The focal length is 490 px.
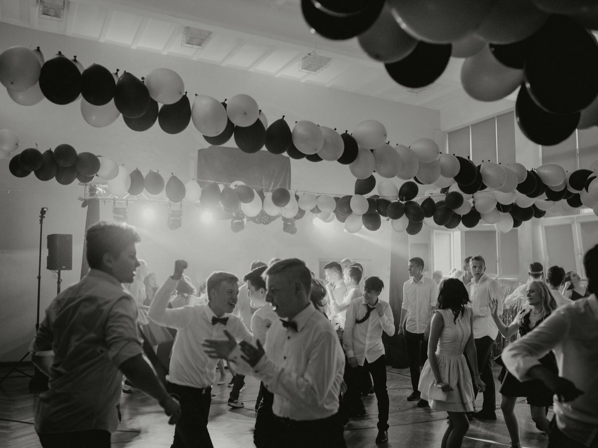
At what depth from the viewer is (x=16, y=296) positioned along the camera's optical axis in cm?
853

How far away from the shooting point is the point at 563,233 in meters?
10.2

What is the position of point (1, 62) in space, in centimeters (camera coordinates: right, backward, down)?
(-205, -340, -111)

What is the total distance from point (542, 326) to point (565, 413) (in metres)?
0.38

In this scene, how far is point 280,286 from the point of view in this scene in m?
2.26

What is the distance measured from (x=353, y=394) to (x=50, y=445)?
3901 mm

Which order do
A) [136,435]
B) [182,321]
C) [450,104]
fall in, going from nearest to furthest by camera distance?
1. [182,321]
2. [136,435]
3. [450,104]

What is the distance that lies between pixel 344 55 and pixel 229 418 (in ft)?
20.7

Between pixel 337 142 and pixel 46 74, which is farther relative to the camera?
pixel 337 142

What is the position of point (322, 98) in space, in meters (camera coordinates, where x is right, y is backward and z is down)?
(0.56, -11.48, -2.95)

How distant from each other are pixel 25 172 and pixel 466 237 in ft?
31.5

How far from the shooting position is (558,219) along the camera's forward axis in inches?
404

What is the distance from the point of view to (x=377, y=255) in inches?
458

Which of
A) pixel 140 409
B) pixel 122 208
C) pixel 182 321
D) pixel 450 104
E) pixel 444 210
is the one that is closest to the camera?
pixel 182 321

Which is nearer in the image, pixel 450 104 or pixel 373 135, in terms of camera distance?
pixel 373 135

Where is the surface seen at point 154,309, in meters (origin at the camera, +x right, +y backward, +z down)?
(-0.89, -3.01, 0.52)

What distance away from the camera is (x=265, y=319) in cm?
363

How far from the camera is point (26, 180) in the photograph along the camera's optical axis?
877 cm

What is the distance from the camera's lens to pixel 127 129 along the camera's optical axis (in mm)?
9550

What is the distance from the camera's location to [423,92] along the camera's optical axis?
38.2 feet

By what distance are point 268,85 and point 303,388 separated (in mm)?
9614

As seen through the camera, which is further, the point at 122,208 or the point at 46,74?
the point at 122,208

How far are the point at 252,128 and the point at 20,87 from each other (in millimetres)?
1815
